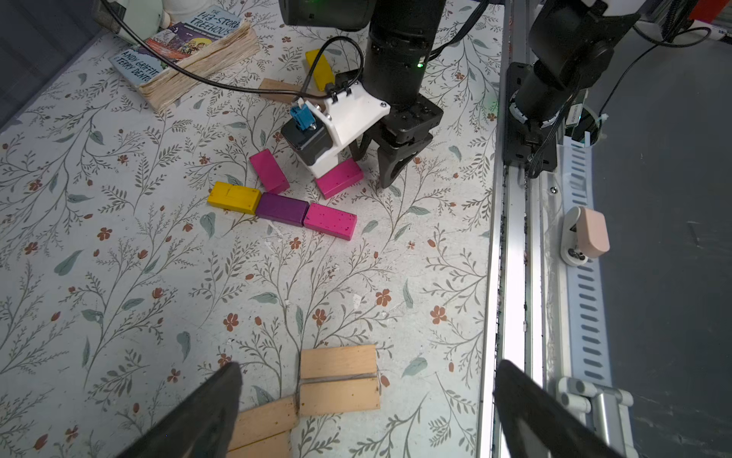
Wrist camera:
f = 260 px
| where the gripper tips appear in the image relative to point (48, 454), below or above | Above. |
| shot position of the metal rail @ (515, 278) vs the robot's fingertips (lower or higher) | Higher. |
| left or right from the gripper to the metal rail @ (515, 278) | Right. |
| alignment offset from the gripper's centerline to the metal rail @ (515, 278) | Right 17.7 cm, down 9.8 cm. |
